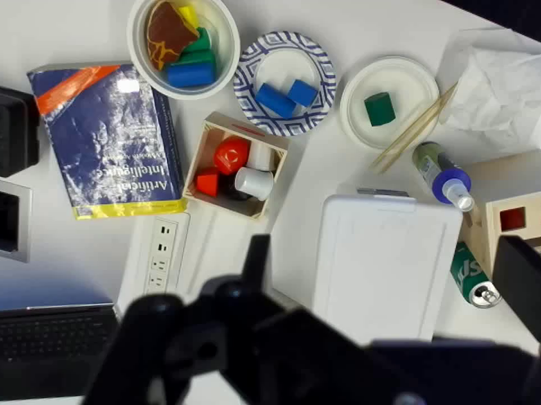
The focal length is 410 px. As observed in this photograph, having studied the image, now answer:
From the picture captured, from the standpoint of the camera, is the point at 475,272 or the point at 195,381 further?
the point at 195,381

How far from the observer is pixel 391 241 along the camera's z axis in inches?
24.15

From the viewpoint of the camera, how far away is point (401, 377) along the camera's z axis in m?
0.074

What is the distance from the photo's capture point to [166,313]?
106mm

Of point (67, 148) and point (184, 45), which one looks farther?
point (67, 148)

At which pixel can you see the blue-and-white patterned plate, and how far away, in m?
[326, 70], 0.610 m

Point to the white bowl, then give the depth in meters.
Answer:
(135, 34), 0.589 meters

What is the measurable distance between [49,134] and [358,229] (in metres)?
0.503

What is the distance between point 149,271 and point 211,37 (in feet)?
1.443

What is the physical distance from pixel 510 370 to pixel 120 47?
0.683 meters

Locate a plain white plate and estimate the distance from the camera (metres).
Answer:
(408, 72), 0.619 metres

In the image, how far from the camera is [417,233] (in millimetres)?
604

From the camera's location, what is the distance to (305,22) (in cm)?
60.7

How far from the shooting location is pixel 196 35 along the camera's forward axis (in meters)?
0.598

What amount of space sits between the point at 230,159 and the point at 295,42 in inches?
8.00

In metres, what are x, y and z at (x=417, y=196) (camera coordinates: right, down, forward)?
(0.255, -0.010, 0.700)

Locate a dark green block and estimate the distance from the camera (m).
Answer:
(380, 108), 0.618 m

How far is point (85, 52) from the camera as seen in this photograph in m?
0.656

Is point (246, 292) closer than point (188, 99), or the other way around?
point (246, 292)

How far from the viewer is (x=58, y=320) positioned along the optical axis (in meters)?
0.839

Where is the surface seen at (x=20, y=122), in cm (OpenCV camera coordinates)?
(-38.1, -12.3, 66.7)
